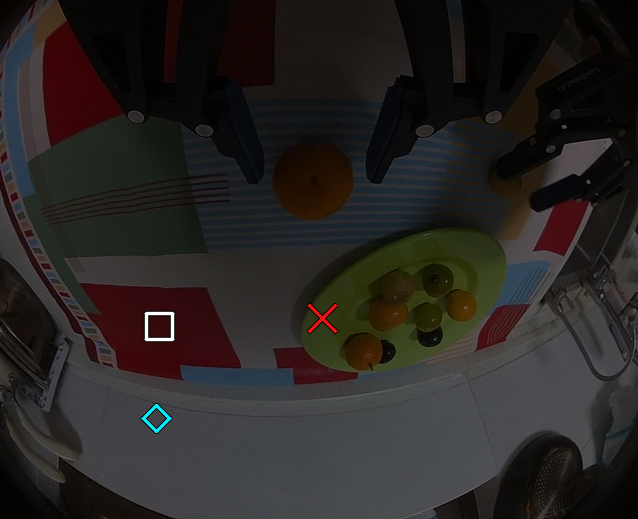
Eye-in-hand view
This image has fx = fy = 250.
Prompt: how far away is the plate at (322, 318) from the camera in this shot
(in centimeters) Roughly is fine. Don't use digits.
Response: twenty centimetres

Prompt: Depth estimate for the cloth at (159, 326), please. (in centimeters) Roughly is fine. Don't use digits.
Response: twenty-two centimetres

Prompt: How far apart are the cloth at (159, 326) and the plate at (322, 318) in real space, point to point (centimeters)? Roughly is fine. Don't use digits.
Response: eighteen centimetres

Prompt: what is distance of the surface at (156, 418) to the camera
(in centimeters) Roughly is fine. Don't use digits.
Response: twenty-three centimetres

